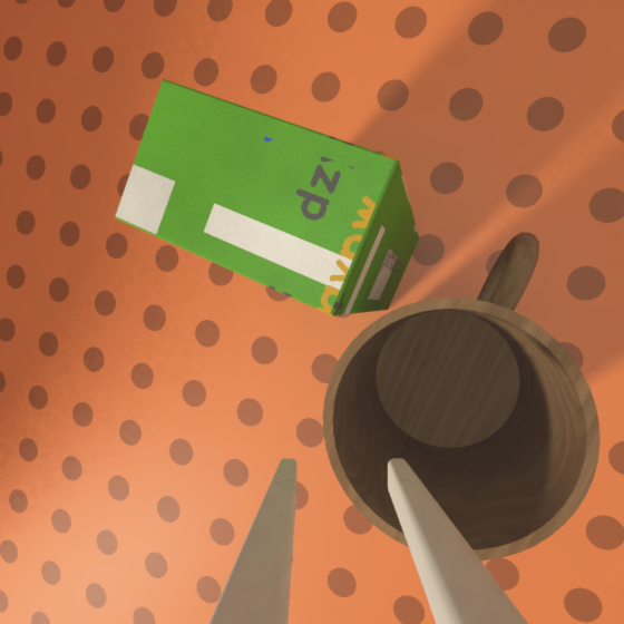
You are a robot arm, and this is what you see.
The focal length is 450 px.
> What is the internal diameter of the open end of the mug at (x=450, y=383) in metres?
0.089
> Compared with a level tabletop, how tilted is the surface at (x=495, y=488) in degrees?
89
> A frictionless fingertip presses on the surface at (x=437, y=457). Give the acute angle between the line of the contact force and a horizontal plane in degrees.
1
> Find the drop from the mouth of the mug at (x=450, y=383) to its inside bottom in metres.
0.114
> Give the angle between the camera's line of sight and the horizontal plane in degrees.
74
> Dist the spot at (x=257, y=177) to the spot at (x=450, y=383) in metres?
0.189
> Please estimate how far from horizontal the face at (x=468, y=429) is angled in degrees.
0
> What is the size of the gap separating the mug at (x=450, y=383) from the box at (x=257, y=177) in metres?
0.007
